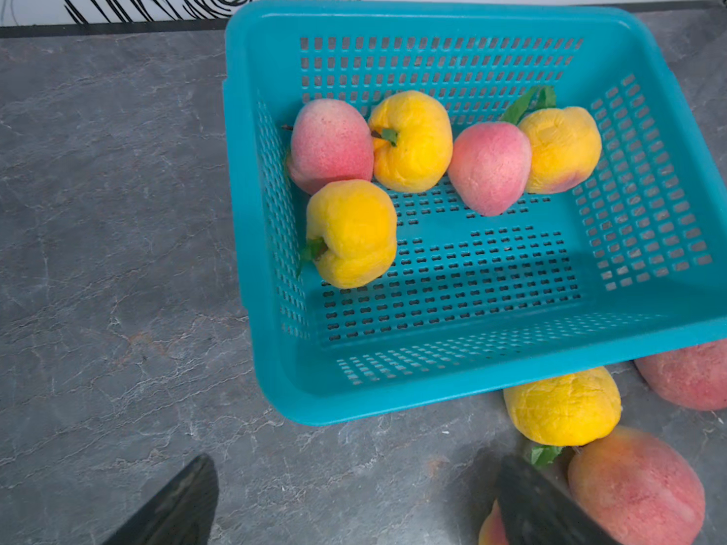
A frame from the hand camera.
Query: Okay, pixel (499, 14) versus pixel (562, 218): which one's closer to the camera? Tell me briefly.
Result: Looks like pixel (499, 14).
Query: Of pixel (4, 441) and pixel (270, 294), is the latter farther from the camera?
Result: No
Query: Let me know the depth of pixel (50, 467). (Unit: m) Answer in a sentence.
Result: It's 0.224m away.
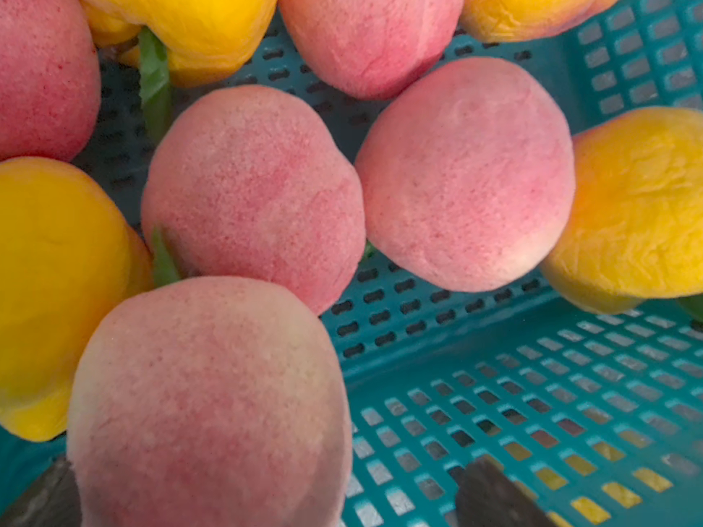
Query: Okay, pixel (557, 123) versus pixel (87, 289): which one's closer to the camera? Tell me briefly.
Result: Looks like pixel (87, 289).
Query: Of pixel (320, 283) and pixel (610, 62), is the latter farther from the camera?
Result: Yes
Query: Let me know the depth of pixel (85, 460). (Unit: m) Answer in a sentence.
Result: It's 0.099m away.
